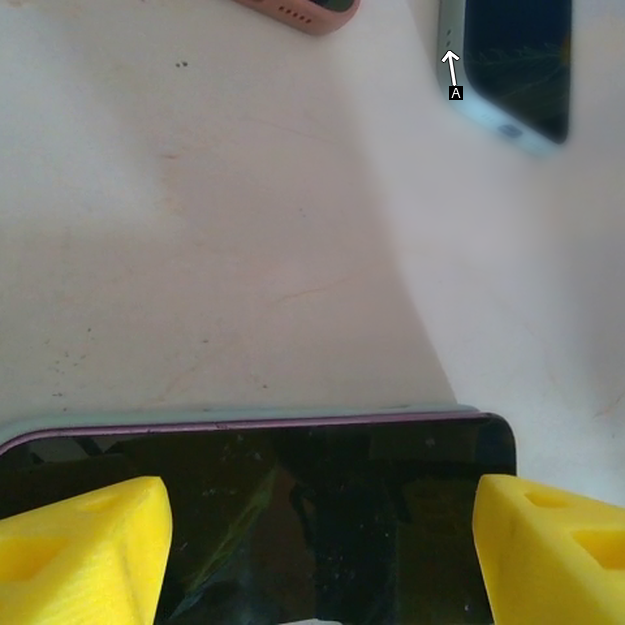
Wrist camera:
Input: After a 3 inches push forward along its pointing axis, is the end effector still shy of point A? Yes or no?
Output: yes
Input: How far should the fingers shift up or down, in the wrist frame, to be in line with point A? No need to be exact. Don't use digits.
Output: up: three inches
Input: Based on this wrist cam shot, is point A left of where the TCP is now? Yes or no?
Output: no
